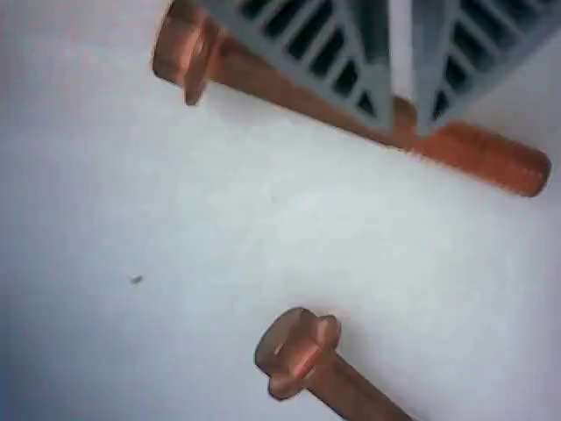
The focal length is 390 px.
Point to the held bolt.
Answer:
[472,149]

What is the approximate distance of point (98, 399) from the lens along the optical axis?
16.1cm

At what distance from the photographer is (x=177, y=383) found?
0.534 feet

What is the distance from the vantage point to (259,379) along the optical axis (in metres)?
0.163
